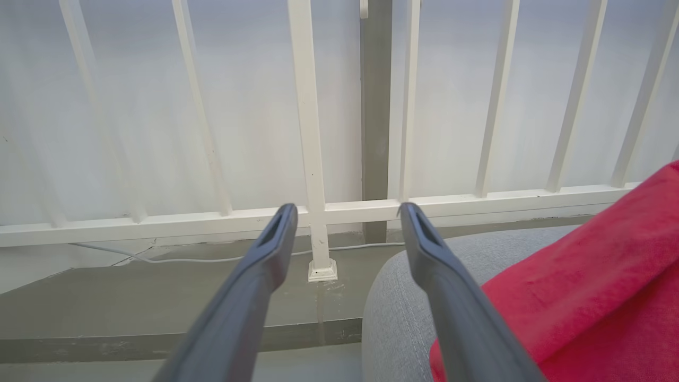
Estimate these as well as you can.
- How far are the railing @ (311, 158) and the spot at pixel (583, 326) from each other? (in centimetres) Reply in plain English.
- The 3D distance between the railing @ (311, 158) and the spot at pixel (583, 326) comes to 48.6 cm.
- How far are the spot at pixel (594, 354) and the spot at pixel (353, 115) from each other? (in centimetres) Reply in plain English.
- The 3D distance between the spot at pixel (594, 354) and the spot at pixel (353, 115) comes to 74.0 cm.
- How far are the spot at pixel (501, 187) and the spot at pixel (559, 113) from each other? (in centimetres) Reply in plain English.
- The 3D distance between the spot at pixel (501, 187) and the spot at pixel (559, 113) comes to 28.7 cm.
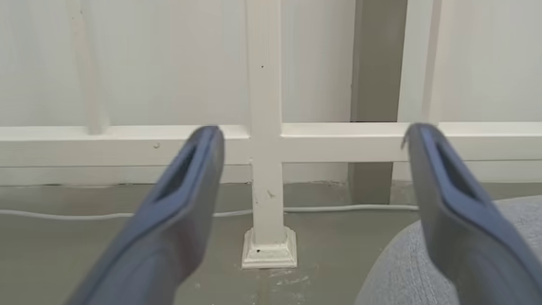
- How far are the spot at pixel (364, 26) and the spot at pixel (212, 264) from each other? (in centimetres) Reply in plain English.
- The 3D distance between the spot at pixel (364, 26) and the spot at pixel (212, 264) comes to 41.5 cm.
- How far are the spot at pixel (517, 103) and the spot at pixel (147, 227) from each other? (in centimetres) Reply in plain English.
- The 3D distance between the spot at pixel (517, 103) and the spot at pixel (147, 227) comes to 88.1 cm.
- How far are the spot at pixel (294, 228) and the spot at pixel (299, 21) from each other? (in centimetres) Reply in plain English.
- The 3D distance between the spot at pixel (294, 228) and the spot at pixel (299, 21) comes to 34.2 cm.
